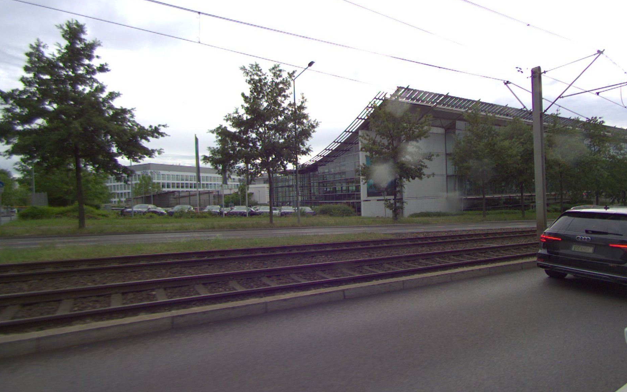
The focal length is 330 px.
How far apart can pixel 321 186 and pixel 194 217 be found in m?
36.8

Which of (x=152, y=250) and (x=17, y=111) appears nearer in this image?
(x=152, y=250)

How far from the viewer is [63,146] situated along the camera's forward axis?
18.0m

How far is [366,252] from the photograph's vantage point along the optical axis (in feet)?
32.3

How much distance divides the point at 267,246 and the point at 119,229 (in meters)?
13.7

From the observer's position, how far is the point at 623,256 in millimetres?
4426

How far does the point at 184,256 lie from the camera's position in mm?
9402

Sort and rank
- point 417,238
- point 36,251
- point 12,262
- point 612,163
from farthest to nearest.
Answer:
point 612,163, point 417,238, point 36,251, point 12,262

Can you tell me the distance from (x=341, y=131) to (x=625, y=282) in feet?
158

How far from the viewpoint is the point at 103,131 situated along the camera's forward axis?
18.3m

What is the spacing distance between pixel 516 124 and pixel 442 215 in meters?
16.0

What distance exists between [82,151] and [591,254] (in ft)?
86.1

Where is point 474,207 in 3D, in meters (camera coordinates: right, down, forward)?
(24.35, 1.70, 49.66)

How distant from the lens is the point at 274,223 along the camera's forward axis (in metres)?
24.8

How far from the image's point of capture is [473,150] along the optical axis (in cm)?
3839

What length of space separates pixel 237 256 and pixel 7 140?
1698 cm

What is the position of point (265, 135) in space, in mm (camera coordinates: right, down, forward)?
(-3130, -3806, 21920)

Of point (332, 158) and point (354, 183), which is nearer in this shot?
point (354, 183)

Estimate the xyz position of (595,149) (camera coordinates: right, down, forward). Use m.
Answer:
(42.89, -6.83, 49.88)

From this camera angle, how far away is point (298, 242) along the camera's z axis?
11468 millimetres

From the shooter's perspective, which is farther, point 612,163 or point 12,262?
point 612,163

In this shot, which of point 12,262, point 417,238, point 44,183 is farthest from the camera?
point 44,183

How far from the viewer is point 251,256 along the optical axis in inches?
354
